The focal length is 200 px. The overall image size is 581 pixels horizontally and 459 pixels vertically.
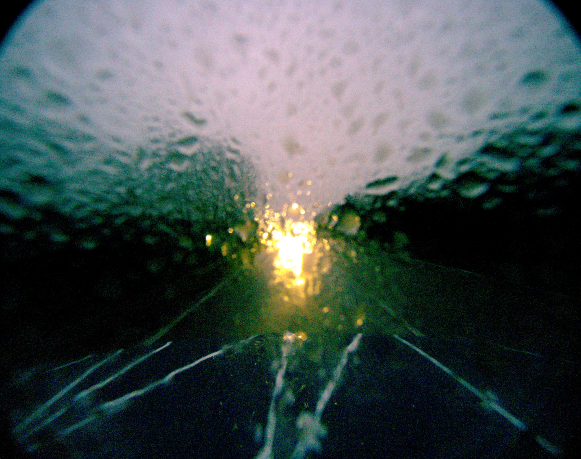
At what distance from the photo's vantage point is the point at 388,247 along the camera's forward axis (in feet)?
57.7

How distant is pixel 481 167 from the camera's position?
42.0 feet

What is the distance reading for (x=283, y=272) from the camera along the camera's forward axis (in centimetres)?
793

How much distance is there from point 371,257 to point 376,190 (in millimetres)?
19033

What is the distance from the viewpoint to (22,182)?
17.3 metres

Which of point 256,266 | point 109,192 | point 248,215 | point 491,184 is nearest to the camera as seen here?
point 256,266

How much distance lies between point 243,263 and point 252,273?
8.18 feet

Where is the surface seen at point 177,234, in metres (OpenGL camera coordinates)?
(-16.11, -0.35, -28.75)

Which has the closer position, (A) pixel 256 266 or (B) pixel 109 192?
(A) pixel 256 266

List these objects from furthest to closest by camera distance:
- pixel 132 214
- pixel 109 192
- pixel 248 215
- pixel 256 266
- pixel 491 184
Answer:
pixel 248 215, pixel 109 192, pixel 132 214, pixel 491 184, pixel 256 266

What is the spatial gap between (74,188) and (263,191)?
1081 inches

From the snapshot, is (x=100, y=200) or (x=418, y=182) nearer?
(x=418, y=182)

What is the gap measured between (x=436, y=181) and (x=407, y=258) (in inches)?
358

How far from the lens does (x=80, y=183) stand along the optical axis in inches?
888

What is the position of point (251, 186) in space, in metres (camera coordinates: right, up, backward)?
(-6.86, 7.69, -34.98)

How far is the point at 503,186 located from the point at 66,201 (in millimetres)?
34135

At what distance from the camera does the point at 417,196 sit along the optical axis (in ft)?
64.6

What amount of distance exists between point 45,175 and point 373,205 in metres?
33.9

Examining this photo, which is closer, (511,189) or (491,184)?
(511,189)

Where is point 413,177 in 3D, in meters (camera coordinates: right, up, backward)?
(11.07, 4.90, -18.50)

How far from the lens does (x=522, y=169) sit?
9881 millimetres

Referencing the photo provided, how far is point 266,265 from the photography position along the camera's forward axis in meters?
9.62

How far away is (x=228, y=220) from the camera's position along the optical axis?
128ft
